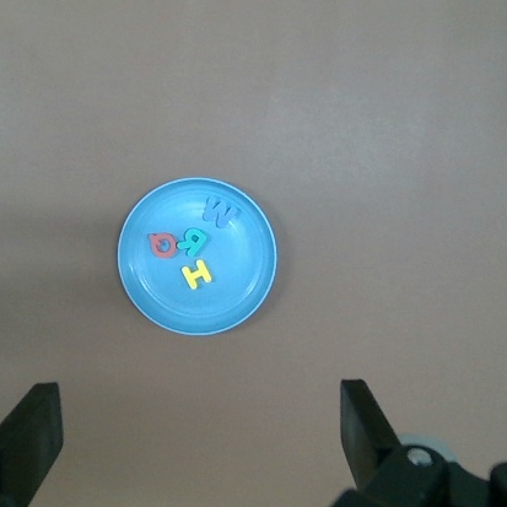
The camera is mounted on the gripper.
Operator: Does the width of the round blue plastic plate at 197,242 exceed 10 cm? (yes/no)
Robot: Yes.
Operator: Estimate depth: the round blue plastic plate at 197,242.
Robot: 60 cm.
